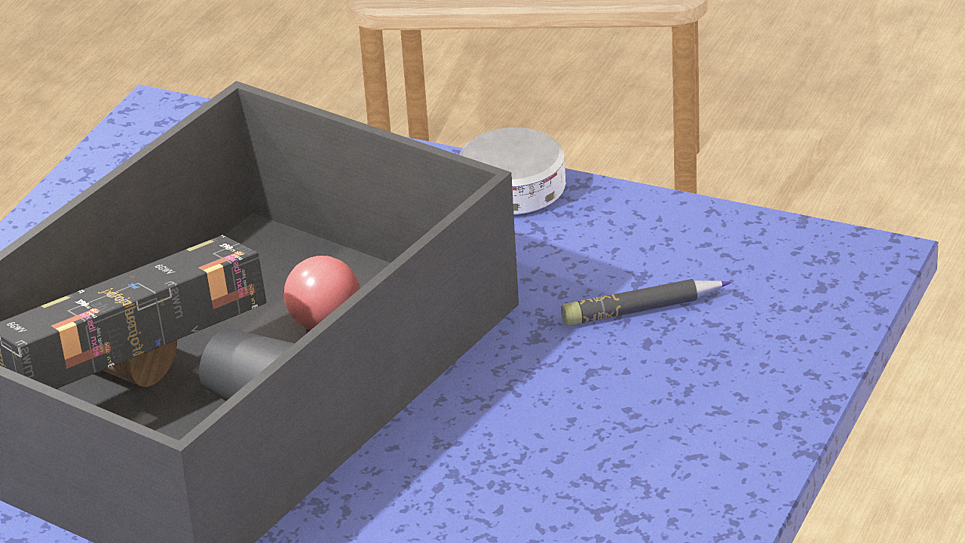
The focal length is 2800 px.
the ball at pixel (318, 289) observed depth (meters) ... 2.07
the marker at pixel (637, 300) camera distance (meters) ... 2.10
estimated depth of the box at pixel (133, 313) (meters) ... 1.98
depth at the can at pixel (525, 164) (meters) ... 2.22
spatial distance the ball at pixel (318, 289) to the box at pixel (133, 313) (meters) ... 0.16
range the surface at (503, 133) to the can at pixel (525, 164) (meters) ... 0.05
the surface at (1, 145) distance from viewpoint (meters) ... 4.04
